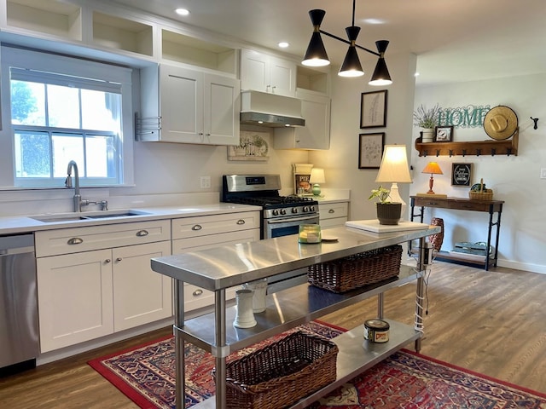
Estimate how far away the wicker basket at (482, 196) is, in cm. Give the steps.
Edge pixels: (468, 195), (493, 196)
Real span ≈ 31.7 cm
Span in the image = √((493 − 468)² + (196 − 195)²) = 25 px
Focal length ≈ 410 px
Distance = focal length × real span ÷ span in the image = 410 × 31.7 ÷ 25 = 519.9 cm
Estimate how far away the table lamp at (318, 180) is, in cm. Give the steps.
Edge pixels: (317, 167), (317, 196)
Real span ≈ 34.7 cm
Span in the image = 196 − 167 = 29 px
Distance = focal length × real span ÷ span in the image = 410 × 34.7 ÷ 29 = 490.6 cm
